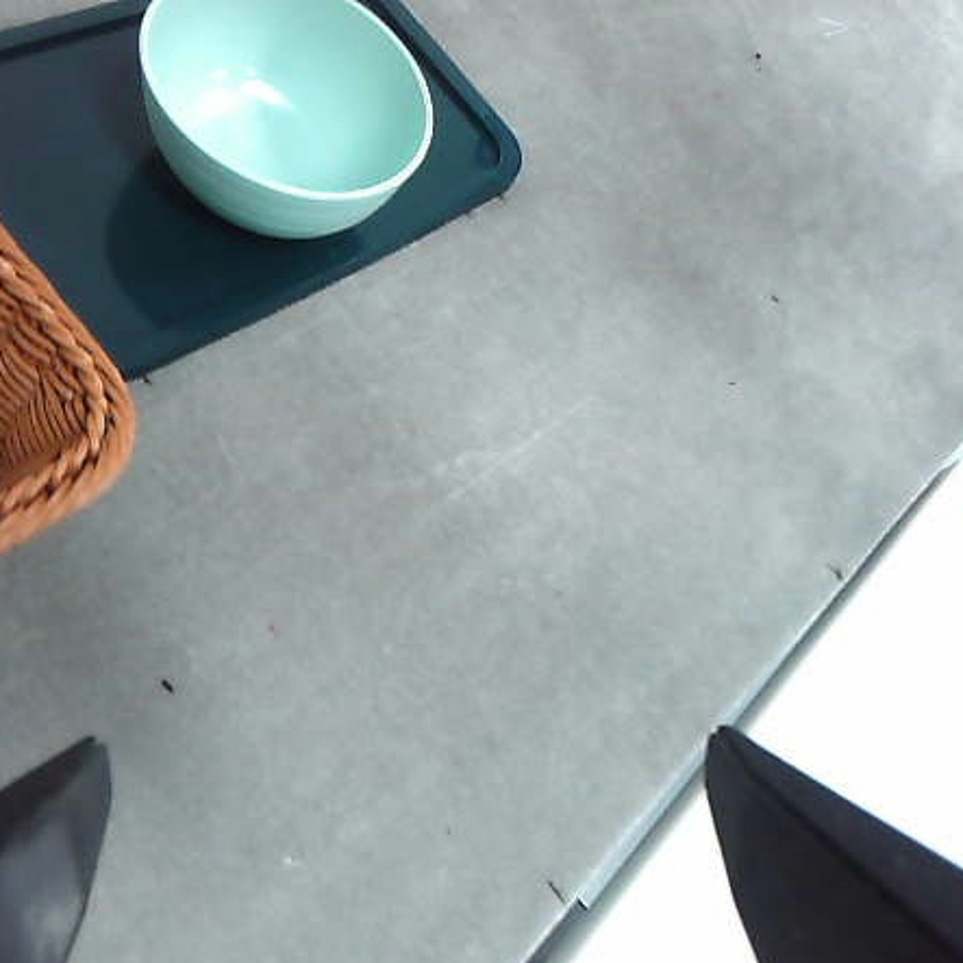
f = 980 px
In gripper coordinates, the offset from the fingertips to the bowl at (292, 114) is 2.2 in to the left, 3.5 in up and 15.4 in forward.
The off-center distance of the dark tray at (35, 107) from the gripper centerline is 6.3 in to the left.
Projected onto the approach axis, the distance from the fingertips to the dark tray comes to 13.7 in.
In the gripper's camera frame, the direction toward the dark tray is up.
